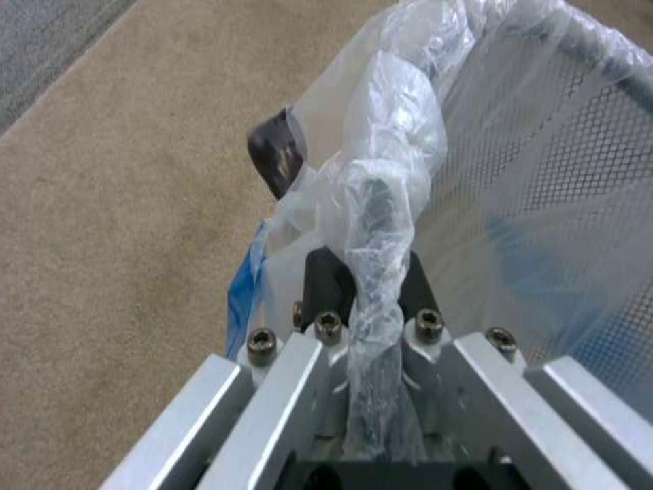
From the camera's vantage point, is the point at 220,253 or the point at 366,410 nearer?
the point at 366,410

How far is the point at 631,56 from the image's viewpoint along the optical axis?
156mm

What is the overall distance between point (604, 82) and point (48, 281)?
20.53 inches

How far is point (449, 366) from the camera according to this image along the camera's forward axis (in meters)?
0.088

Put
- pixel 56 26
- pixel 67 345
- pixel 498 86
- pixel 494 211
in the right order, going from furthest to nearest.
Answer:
1. pixel 56 26
2. pixel 67 345
3. pixel 494 211
4. pixel 498 86

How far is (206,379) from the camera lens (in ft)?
0.264

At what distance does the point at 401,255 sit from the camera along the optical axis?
10.5 centimetres

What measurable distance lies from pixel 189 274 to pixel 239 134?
192 millimetres

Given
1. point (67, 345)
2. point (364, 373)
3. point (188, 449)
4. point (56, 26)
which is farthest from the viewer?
point (56, 26)

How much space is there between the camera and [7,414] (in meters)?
0.331

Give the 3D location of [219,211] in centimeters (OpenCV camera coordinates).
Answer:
(-15.5, -3.8, 46.6)

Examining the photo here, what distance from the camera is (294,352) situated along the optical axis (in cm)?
8.5

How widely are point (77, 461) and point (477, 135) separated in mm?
418

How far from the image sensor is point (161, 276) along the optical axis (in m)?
0.415

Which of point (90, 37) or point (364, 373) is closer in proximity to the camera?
point (364, 373)

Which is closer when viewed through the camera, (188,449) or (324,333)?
(188,449)

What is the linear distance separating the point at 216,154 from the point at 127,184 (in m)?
0.123

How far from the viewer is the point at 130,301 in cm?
39.6

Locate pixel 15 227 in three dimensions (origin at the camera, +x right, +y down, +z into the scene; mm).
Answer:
(-382, -18, 401)

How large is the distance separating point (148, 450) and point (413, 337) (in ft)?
0.228

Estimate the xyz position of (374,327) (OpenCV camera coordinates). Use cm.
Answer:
(1.3, 1.8, 9.9)

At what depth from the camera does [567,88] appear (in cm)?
17.0

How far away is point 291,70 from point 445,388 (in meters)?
0.588
